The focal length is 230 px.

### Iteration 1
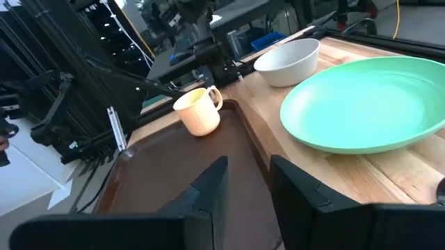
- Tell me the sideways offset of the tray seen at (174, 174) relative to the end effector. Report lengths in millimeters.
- left: 117 mm

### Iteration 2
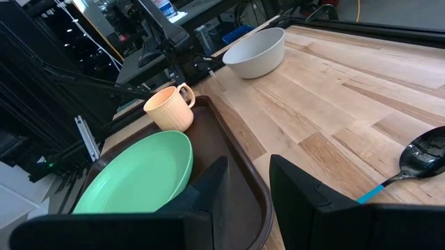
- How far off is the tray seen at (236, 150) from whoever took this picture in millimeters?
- 374 mm
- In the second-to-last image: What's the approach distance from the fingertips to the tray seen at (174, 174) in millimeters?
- 306 mm
